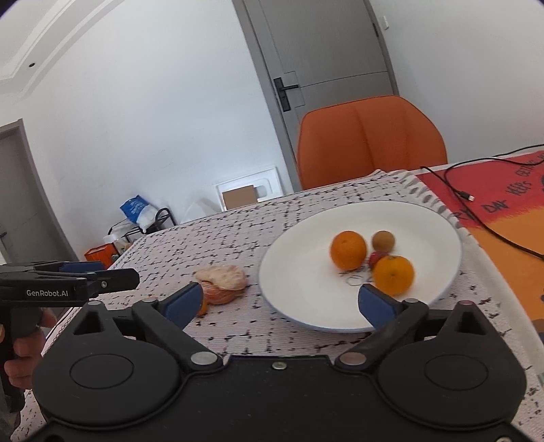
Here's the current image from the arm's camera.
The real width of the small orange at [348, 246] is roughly 3.8 cm.
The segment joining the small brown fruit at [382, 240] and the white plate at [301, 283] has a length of 10.0 cm.
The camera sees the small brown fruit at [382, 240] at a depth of 26.1 cm.
